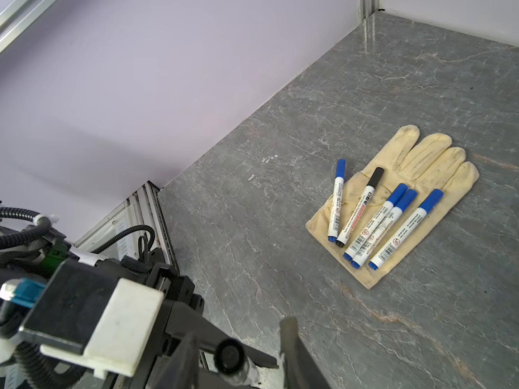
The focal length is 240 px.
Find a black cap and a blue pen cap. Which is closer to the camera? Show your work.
Black cap: pixel (230, 355), depth ~ 16.0 cm
Blue pen cap: pixel (431, 200), depth ~ 33.3 cm
Comparison: 16.0 < 33.3
Closer: black cap
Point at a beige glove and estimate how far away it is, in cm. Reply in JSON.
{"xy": [431, 166], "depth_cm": 36.6}
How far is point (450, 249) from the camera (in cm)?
31.8
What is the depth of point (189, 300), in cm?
21.1
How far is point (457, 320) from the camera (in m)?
0.286
